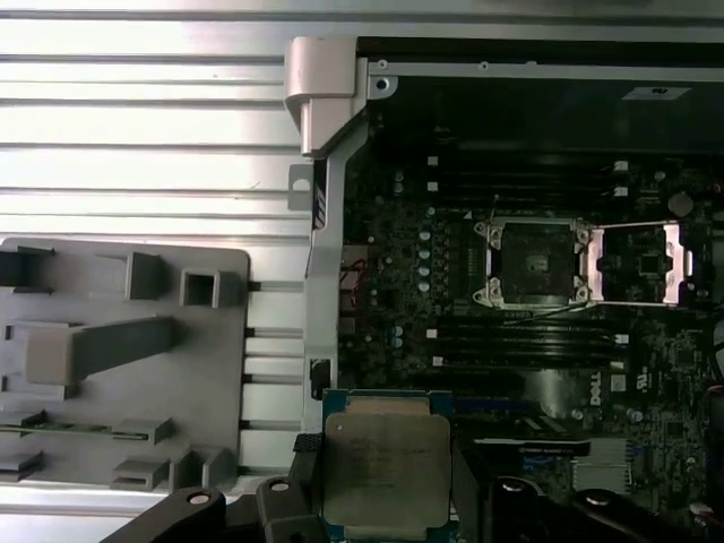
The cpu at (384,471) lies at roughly 15 cm from the camera.
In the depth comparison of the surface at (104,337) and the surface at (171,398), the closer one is the surface at (104,337).
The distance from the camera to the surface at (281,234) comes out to 39 cm.
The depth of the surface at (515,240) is 36 cm.
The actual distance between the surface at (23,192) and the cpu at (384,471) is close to 42 cm.
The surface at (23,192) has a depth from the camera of 40 cm.
